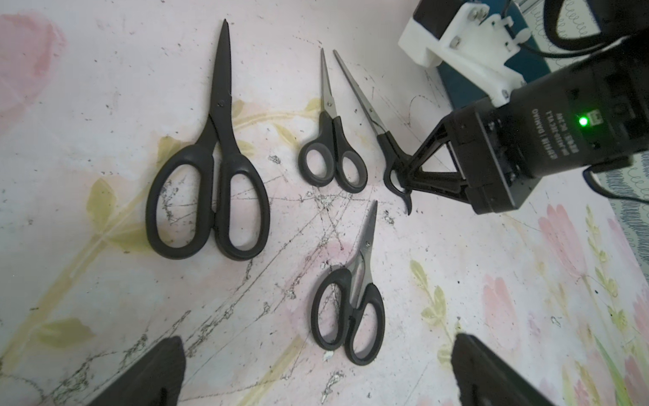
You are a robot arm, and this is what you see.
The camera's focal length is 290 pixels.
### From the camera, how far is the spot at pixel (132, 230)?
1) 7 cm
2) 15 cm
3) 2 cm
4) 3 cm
2) 15 cm

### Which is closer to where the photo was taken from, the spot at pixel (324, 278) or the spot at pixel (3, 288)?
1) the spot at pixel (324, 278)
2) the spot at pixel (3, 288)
2) the spot at pixel (3, 288)

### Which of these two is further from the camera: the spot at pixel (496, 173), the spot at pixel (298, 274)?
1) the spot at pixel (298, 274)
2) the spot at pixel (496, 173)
1) the spot at pixel (298, 274)

